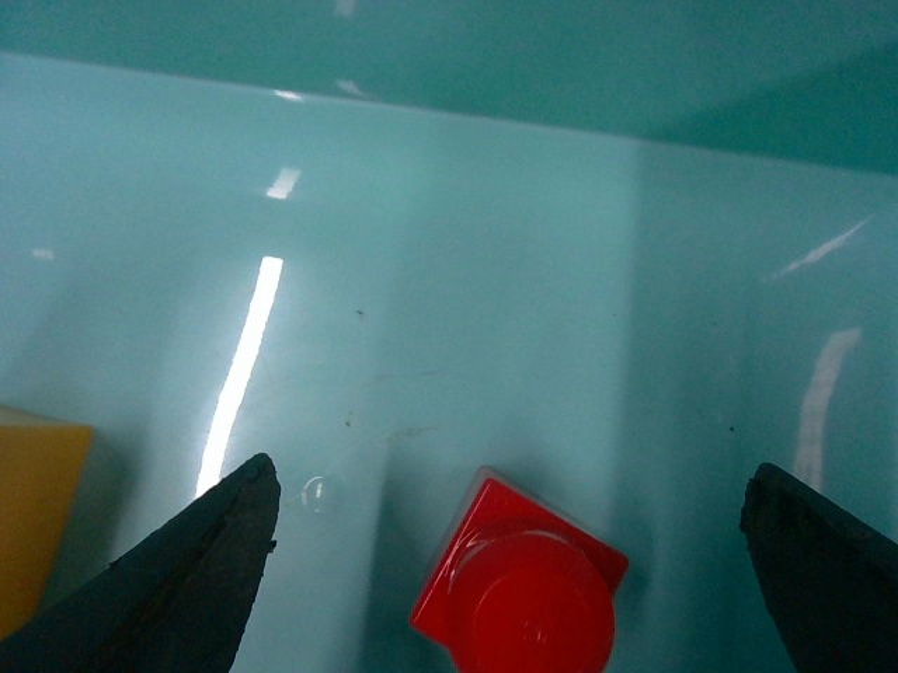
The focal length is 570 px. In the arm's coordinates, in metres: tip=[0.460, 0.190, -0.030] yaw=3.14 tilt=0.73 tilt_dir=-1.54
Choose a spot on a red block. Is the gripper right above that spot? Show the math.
Red block: at (519, 596)
Going straight down, the gripper lands at: (501, 477)
Error right in the picture ≈ 0.002 m
Error up in the picture ≈ -0.017 m
Picture right, in the arm's axes = (cos(yaw), sin(yaw)) = (cos(3.14), sin(3.14)) = (-1.000, 0.002)
Picture up, in the arm's axes = (-sin(yaw), cos(yaw)) = (-0.002, -1.000)
Move = error right × picture right + error up × picture up = 0.002 × (-1.000, 0.002) + (-0.017) × (-0.002, -1.000) = (-0.002, 0.017) m
New position = tip + move = (0.460, 0.190) + (-0.002, 0.017) = (0.458, 0.207) m
Distance to move = √((-0.002)² + 0.017²) = 0.017 m
Lined up (within 0.02 m)? 0.017 < 0.02, so yes
